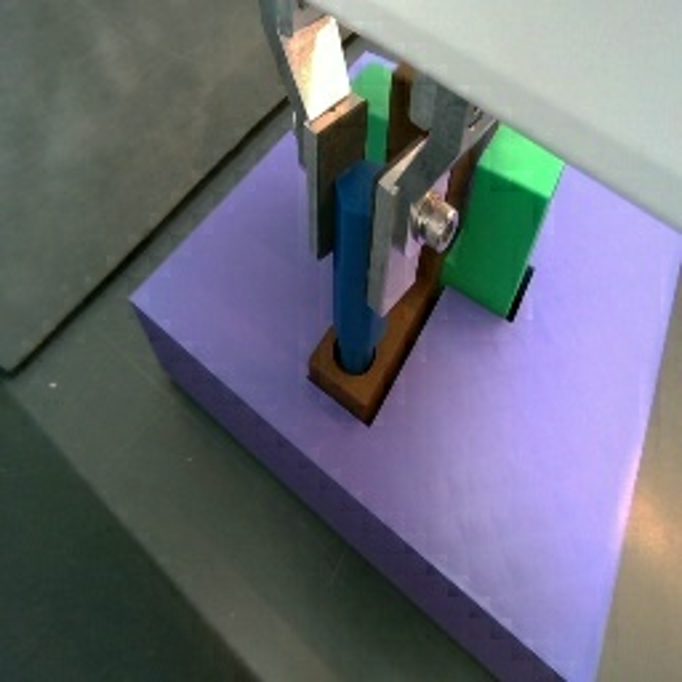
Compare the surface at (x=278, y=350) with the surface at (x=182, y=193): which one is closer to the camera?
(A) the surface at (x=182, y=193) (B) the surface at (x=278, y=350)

(B)

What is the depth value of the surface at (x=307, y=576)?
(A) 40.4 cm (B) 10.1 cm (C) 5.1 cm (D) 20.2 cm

(D)

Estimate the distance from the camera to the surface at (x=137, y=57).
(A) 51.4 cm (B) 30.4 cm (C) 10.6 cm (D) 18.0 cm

(B)

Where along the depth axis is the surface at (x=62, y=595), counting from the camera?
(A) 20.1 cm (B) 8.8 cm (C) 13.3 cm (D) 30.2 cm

(A)

